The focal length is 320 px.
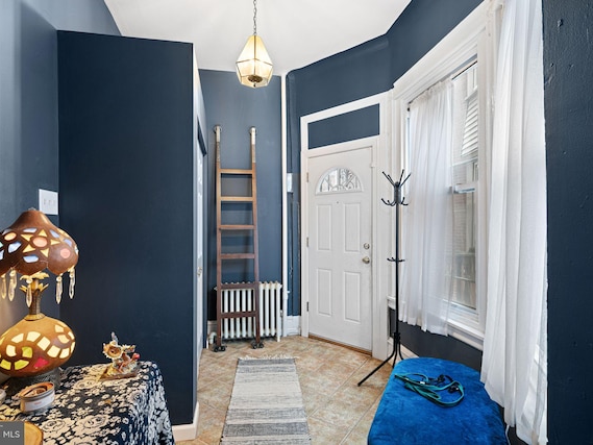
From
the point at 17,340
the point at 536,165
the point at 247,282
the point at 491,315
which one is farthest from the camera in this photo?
the point at 247,282

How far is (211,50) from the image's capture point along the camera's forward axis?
309 centimetres

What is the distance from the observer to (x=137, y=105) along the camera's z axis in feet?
5.83

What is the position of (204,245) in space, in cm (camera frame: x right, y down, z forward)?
(-94, 24, 323)

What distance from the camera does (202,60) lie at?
3268 millimetres

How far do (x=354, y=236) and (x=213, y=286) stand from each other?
5.16 ft

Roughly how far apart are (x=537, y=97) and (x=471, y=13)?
3.26ft

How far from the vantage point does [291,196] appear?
141 inches

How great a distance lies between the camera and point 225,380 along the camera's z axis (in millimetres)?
2536

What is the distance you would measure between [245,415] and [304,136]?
2.68 metres

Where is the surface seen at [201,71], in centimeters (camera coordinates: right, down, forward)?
(-103, -164, 342)

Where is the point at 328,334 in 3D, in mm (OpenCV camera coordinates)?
(335, 1175, 3366)

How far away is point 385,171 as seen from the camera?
2.92m

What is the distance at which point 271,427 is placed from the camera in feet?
6.40

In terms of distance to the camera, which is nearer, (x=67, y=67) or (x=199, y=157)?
(x=67, y=67)

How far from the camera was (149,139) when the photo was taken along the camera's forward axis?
1.79m

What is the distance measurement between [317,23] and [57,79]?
6.72ft

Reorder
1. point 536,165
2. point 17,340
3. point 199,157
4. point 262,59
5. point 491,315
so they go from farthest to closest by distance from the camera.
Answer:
point 199,157, point 262,59, point 491,315, point 536,165, point 17,340

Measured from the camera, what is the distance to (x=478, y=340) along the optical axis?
6.02 feet

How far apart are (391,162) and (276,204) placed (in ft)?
4.35

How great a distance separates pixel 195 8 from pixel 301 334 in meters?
3.23

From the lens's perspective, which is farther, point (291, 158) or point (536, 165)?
point (291, 158)
